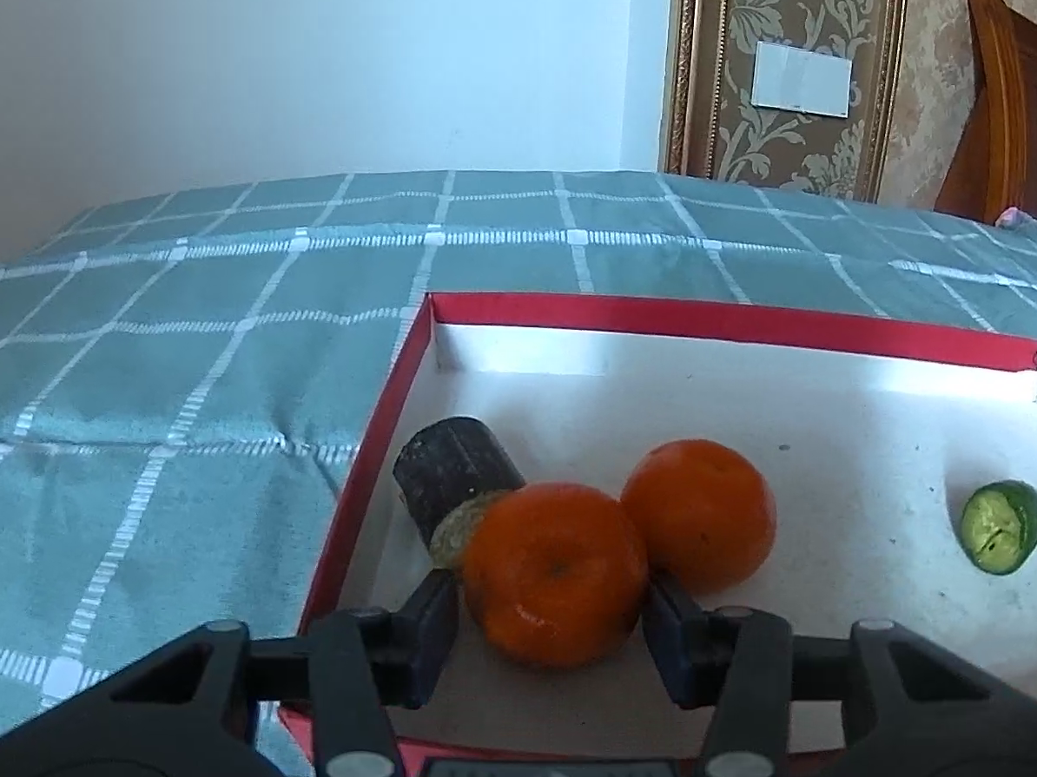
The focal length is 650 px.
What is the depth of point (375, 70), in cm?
64.9
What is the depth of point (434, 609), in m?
0.120
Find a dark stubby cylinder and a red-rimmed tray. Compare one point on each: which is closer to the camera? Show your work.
Dark stubby cylinder: pixel (460, 468), depth ≈ 17.0 cm
Red-rimmed tray: pixel (725, 320), depth ≈ 25.7 cm
Compare the depths: 17.0 < 25.7
Closer to the camera: dark stubby cylinder
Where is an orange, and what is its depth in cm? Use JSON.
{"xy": [556, 572], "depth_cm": 13.7}
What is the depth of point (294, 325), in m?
0.295
